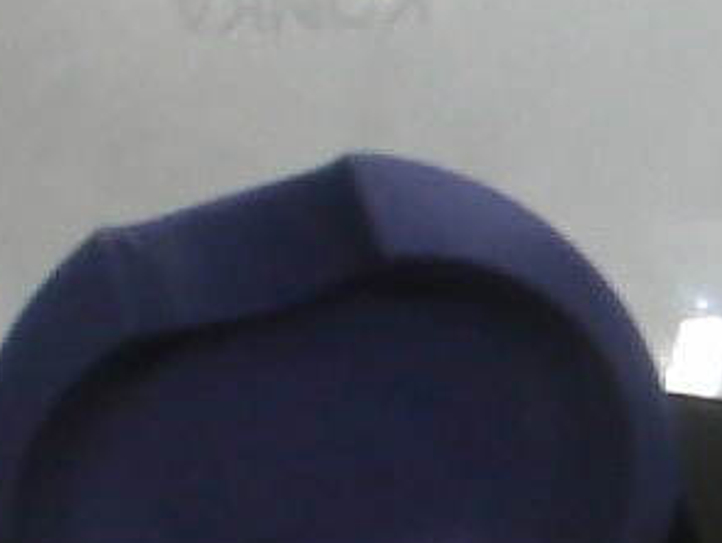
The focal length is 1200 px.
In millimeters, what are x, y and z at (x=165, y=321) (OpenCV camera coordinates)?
(-13, 3, 82)

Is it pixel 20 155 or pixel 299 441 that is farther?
pixel 20 155

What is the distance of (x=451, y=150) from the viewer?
0.530 ft

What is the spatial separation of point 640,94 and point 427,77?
0.094ft

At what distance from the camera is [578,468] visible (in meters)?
0.086

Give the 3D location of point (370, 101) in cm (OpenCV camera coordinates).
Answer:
(0.1, -2.3, 15.9)

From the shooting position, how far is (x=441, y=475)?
8.6 centimetres

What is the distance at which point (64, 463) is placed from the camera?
0.083 meters

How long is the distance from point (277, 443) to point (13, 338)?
20mm

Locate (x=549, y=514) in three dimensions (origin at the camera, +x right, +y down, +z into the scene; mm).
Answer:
(13, 17, 86)

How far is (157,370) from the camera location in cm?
8.3

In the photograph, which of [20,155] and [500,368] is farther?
[20,155]

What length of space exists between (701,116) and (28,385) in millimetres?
108

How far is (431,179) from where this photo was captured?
8.5cm

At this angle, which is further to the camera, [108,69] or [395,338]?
[108,69]

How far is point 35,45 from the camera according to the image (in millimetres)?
155

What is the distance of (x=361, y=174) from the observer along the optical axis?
0.083m

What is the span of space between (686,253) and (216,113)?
0.066m

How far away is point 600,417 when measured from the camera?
0.086 meters
